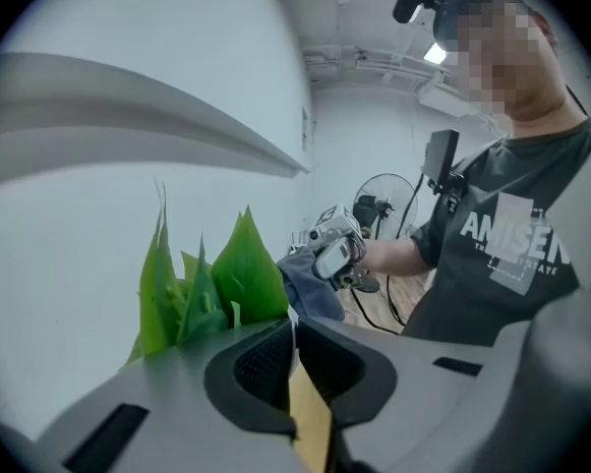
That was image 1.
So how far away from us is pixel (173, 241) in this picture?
0.45 metres.
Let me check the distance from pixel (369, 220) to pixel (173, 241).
2.22 metres.
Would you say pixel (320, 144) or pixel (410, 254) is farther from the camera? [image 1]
Pixel (320, 144).
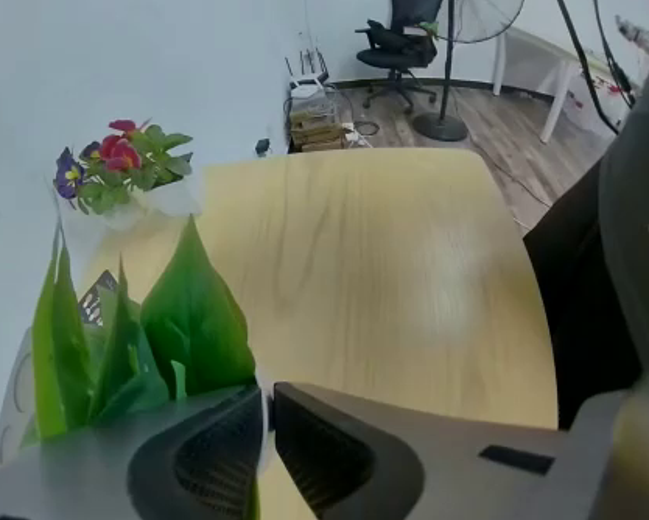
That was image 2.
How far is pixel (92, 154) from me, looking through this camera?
0.20 metres.
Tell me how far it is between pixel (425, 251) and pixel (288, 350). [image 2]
0.17 metres.
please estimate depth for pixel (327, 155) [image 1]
2.31 metres.
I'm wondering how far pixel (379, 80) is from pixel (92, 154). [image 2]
2.50 metres.
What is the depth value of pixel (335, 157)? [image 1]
2.28 metres.
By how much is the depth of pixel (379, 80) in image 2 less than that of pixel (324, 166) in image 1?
0.39 metres.
